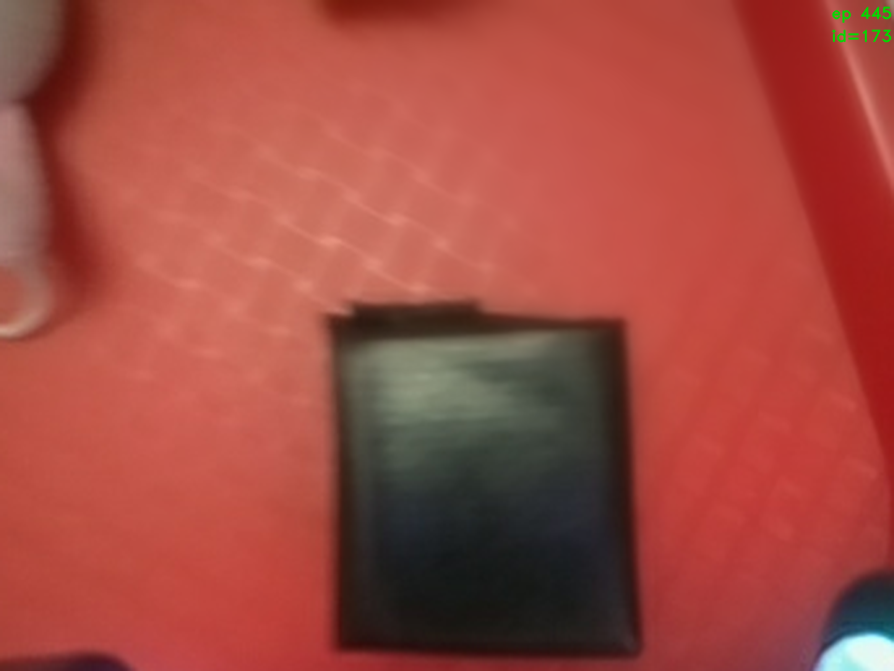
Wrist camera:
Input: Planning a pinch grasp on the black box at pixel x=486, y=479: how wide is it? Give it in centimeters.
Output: Something like 4.0 cm.
